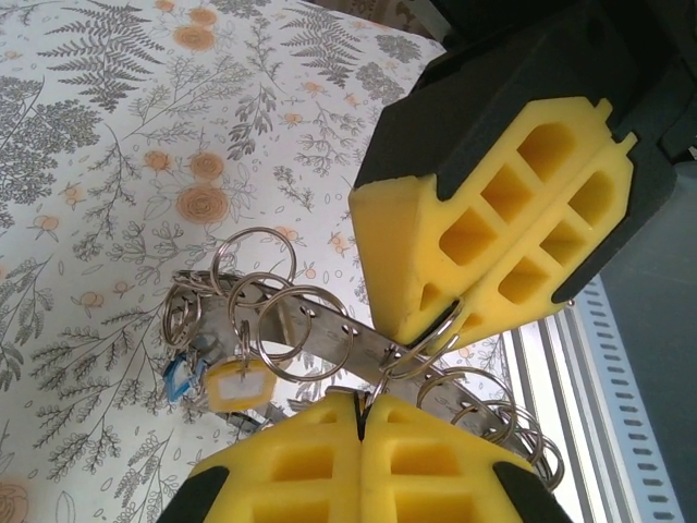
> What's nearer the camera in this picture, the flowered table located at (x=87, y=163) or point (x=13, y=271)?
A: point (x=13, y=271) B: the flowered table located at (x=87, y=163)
A
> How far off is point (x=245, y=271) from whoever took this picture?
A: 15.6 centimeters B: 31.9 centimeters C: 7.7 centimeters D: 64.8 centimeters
B
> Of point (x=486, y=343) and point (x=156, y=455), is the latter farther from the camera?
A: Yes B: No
B
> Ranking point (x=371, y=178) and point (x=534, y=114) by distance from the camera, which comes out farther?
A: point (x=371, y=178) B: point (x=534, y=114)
A
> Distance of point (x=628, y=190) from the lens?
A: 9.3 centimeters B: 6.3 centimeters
A
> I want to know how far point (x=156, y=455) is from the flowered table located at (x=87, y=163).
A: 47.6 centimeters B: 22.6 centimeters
B
